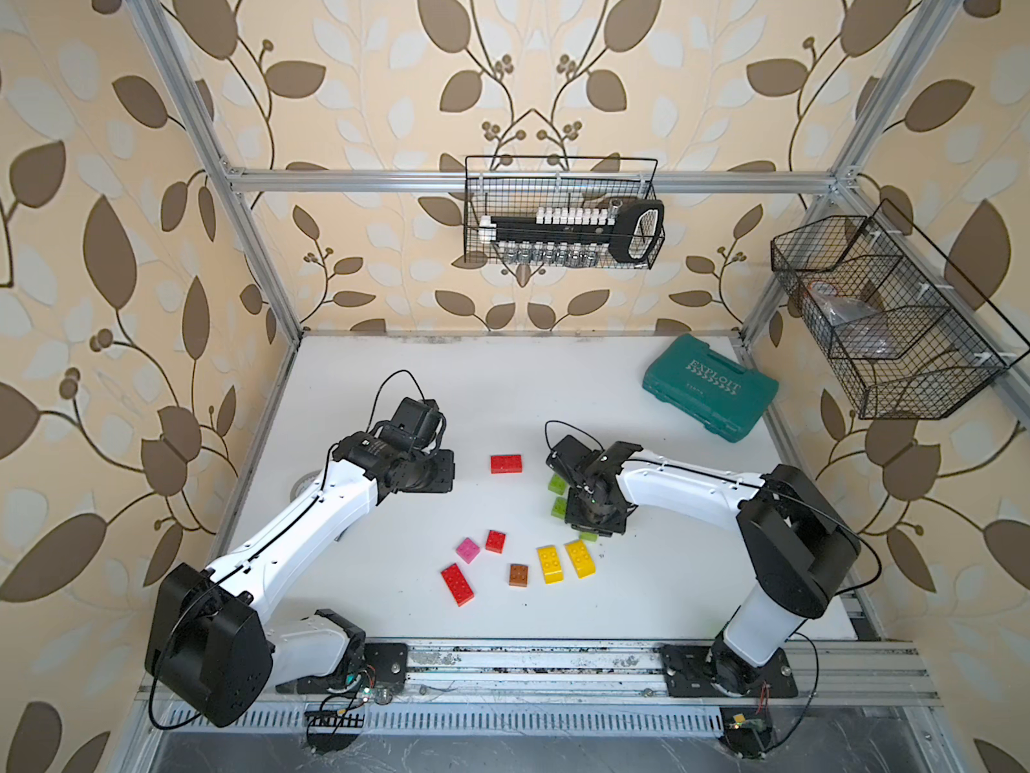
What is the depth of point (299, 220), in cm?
101.8
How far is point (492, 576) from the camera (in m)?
0.853
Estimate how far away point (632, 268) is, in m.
0.912
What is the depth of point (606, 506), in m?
0.727
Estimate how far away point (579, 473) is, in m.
0.720
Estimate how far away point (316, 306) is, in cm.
121.2
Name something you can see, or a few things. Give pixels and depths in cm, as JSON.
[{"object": "long red lego", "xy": [452, 576], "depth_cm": 83.5}, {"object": "pink lego brick", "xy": [468, 549], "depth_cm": 86.7}, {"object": "yellow lego brick", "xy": [553, 573], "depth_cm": 84.5}, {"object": "orange lego brick", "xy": [518, 574], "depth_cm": 83.7}, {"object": "small red lego brick", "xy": [496, 541], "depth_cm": 87.4}, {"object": "red long lego brick", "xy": [502, 464], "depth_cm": 97.3}]
